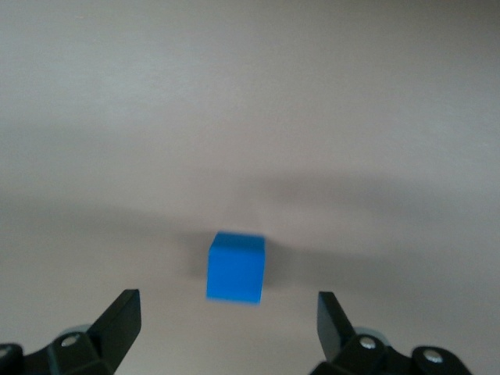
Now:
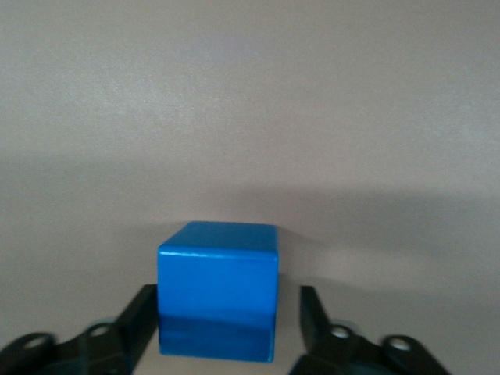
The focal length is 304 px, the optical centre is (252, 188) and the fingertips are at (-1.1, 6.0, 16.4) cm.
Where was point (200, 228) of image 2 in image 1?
[225, 236]
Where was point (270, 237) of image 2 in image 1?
[261, 243]
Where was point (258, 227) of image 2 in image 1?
[255, 238]
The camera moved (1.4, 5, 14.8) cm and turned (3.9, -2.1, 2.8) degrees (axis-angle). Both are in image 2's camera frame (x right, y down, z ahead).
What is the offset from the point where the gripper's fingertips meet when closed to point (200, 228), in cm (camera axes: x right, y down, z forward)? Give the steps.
In image 1: (225, 236)
Lens distortion: small
With the camera's turn undone = (225, 236) rotated by (-3.9, 2.1, -2.8) degrees = (239, 258)
Shift in x = 239 - 200 = 39 px
Pixels from centre = 239 - 252 = -13 px
Depth = (focal length × move right - pixels from centre × move ahead) / shift = (304 × 1.4 - (-13) × 14.8) / 39 = (425.6 - (-192.4)) / 39 = 618 / 39 = 15.8 cm
Right of the camera = (x - centre x) × depth / focal length = (200 - 252) × 15.8 / 304 = -2.7 cm
Down from the camera = (y - centre y) × depth / focal length = (228 - 188) × 15.8 / 304 = 2.1 cm
Offset = (right, down, depth) - fingertips = (-2.7, 2.1, 15.8) - (-1.1, 6.0, 16.4) = (-1.6, -3.9, -0.6) cm
Between the fingers? no
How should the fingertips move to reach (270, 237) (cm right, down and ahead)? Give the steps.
In image 1: (261, 243)
Lens distortion: small
With the camera's turn undone = (261, 243) rotated by (-3.9, 2.1, -2.8) degrees = (276, 264)
Shift in y = 264 - 237 = 27 px
Pixels from centre = 264 - 188 = 76 px
Depth = (focal length × move down - pixels from centre × move ahead) / shift = (304 × 5 - 76 × 14.8) / 27 = (1520 - 1124.8) / 27 = 395.2 / 27 = 14.6 cm
Right of the camera = (x - centre x) × depth / focal length = (270 - 252) × 14.6 / 304 = 0.9 cm
Down from the camera = (y - centre y) × depth / focal length = (237 - 188) × 14.6 / 304 = 2.4 cm
Offset = (right, down, depth) - fingertips = (0.9, 2.4, 14.6) - (-1.1, 6.0, 16.4) = (2.0, -3.6, -1.8) cm
Between the fingers? no
